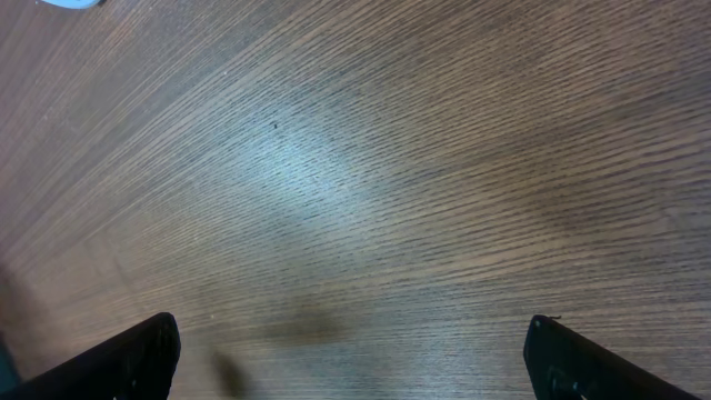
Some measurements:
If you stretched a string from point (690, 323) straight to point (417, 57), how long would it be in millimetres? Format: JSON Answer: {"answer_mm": 149}
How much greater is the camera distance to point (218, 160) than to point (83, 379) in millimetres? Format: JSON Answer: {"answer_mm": 165}
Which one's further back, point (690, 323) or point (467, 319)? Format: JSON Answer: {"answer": "point (467, 319)"}
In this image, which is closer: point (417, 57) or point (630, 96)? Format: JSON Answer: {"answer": "point (630, 96)"}
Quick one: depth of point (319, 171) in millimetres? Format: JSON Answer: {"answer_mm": 195}
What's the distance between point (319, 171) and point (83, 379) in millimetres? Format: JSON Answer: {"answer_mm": 144}
